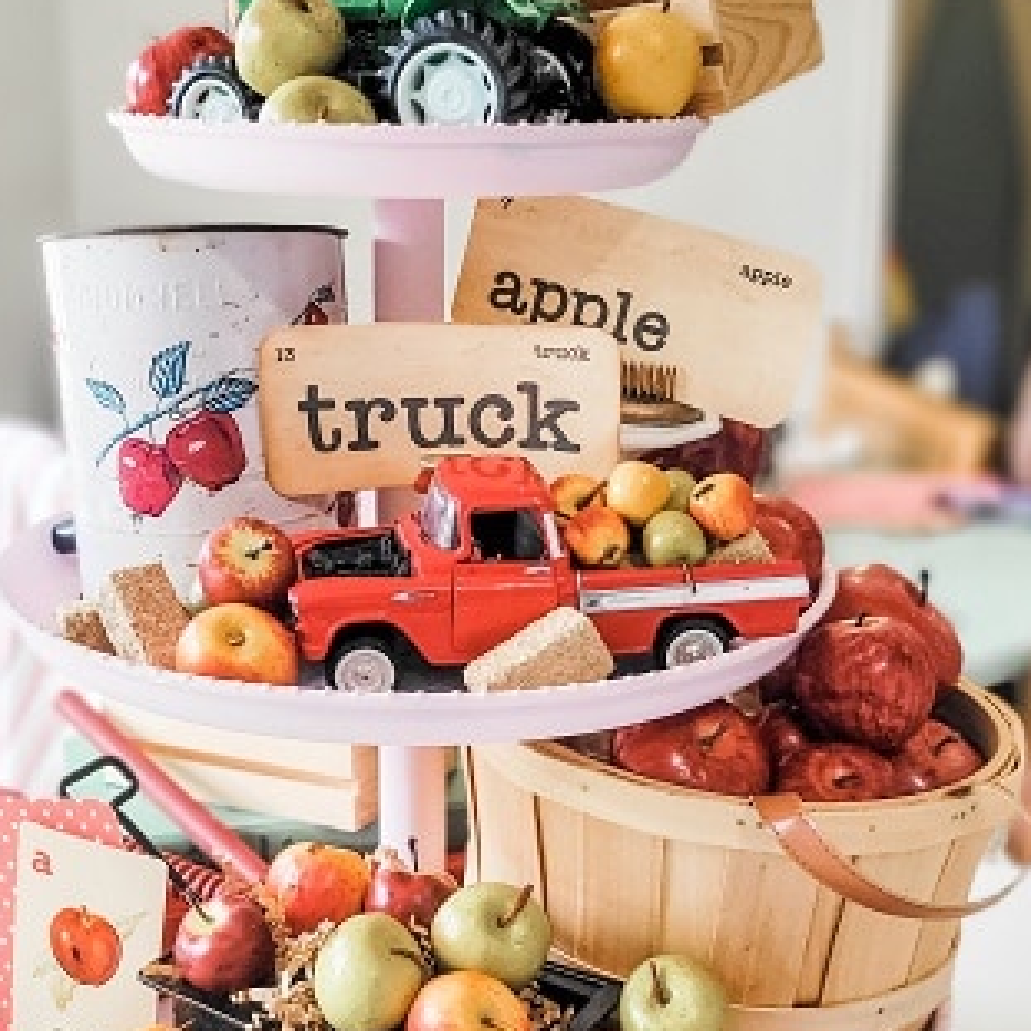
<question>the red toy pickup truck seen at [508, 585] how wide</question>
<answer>6.2 cm.</answer>
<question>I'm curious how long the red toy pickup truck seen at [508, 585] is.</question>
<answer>17.1 cm.</answer>
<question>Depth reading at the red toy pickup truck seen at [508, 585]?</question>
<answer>76.0 cm.</answer>
